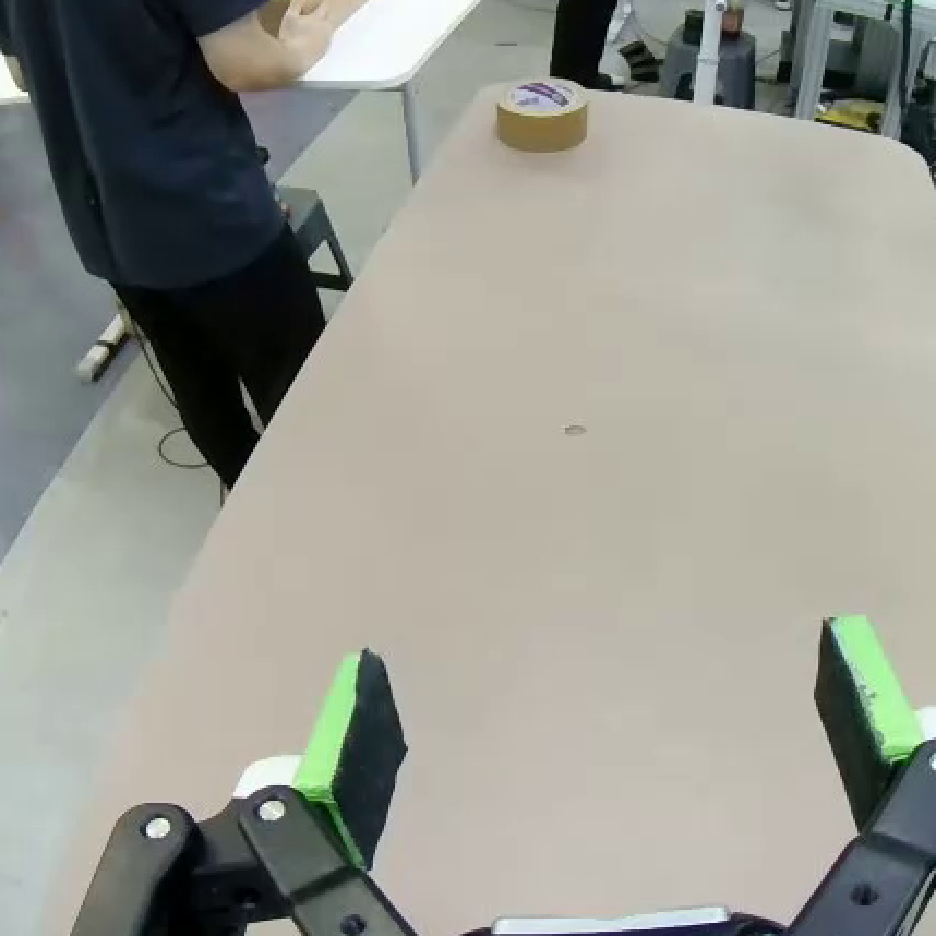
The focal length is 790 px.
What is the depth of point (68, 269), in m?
2.192
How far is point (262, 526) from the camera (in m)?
0.549
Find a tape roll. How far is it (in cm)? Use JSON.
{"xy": [544, 112], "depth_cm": 84.5}
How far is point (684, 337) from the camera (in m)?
0.680
